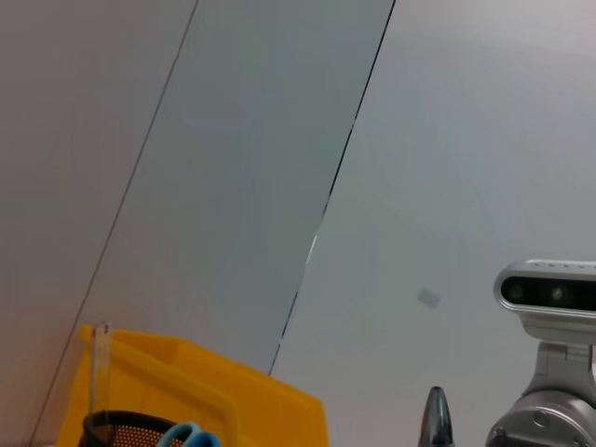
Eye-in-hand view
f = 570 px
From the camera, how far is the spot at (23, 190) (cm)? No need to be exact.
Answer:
Roughly 47cm.
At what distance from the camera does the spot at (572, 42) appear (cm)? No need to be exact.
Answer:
Roughly 83cm.
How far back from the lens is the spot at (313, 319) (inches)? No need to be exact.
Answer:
Roughly 35in.
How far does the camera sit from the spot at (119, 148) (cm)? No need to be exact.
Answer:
Roughly 54cm.
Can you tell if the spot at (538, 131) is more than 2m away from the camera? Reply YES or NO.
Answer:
NO.
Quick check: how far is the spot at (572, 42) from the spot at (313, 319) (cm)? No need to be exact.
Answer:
Roughly 56cm.
